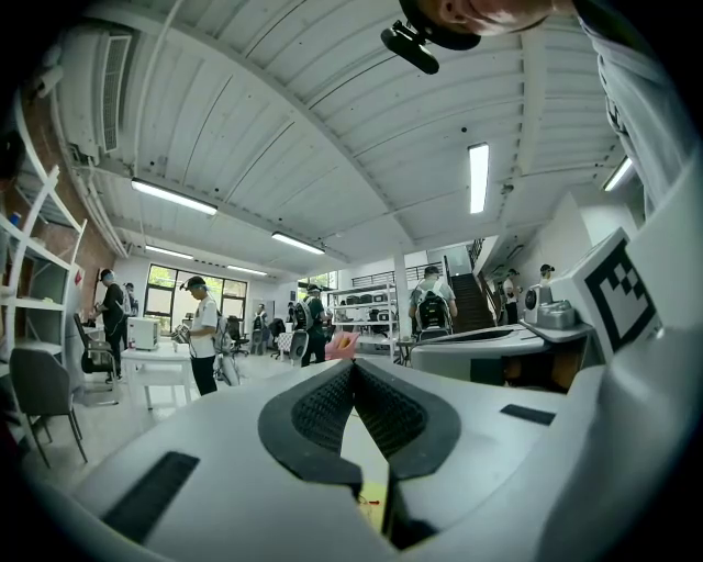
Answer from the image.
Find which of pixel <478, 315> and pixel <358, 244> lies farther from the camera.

pixel <478, 315>

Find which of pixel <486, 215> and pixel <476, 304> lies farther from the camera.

pixel <476, 304>

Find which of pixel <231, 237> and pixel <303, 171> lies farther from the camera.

pixel <231, 237>

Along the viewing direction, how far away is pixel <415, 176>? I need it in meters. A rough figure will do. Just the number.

2.0

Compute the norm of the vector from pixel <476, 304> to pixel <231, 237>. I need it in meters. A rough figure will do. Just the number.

8.7

